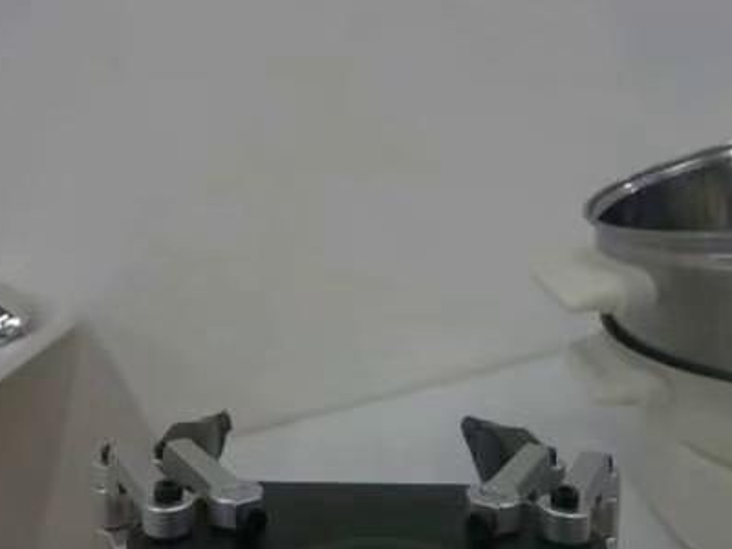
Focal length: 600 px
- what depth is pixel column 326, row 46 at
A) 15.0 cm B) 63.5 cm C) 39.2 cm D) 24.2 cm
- B
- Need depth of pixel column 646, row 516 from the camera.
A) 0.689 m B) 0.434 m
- B
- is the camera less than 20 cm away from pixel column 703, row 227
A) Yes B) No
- B
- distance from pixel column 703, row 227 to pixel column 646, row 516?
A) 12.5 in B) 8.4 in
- B
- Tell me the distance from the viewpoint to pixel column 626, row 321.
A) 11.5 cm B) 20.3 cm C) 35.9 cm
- C
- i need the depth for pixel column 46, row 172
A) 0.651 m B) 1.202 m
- A
